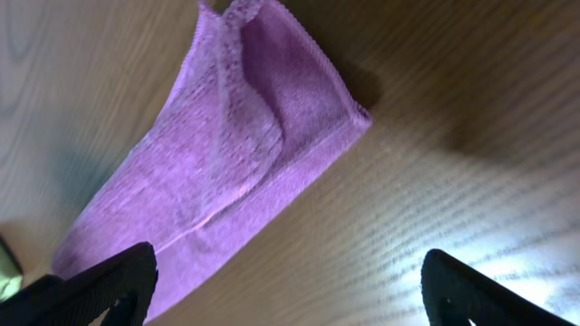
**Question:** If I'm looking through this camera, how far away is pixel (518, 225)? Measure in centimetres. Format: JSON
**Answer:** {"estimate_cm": 12.4}

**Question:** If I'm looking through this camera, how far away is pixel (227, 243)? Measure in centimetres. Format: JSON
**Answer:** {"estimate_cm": 19.5}

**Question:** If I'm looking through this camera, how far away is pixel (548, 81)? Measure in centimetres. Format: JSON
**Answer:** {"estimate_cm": 11.0}

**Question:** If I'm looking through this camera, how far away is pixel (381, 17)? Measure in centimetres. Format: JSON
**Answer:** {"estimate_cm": 13.4}

